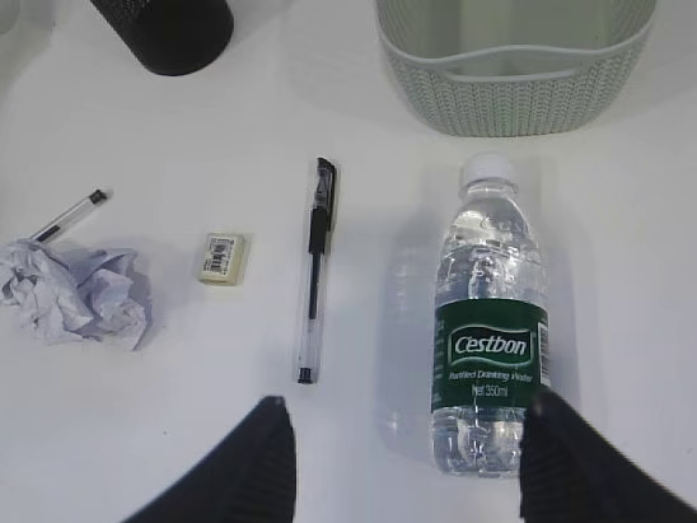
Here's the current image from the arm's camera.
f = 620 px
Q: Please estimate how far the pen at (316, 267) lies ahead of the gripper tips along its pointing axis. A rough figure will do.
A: Roughly 26 centimeters.
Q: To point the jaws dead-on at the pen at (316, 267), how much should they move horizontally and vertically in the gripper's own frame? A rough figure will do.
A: You'd move 5 centimeters to the left and 8 centimeters down.
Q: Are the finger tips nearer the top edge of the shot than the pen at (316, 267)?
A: No.
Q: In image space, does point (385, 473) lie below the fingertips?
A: Yes.
